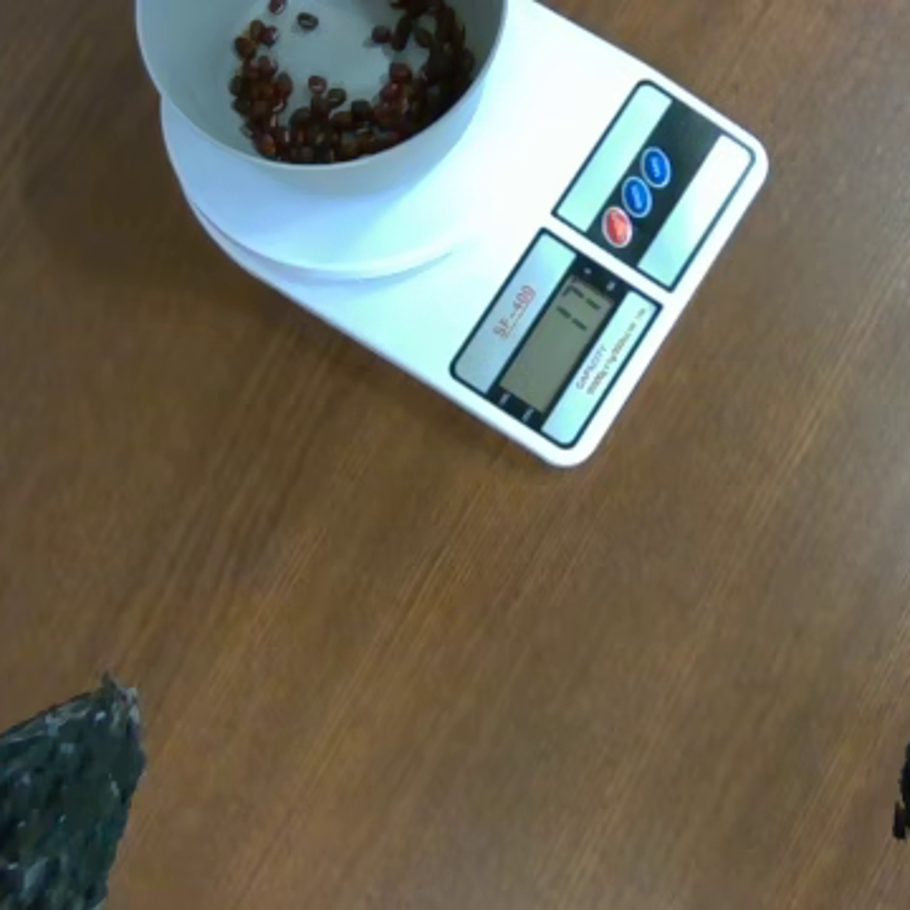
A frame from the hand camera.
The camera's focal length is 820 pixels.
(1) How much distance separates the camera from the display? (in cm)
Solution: Approx. 31.4 centimetres
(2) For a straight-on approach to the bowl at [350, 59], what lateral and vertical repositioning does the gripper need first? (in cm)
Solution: Left: 6.8 centimetres, up: 7.1 centimetres
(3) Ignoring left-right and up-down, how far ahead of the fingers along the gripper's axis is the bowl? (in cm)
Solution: Approx. 26.7 centimetres
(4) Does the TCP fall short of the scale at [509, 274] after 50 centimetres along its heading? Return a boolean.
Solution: False
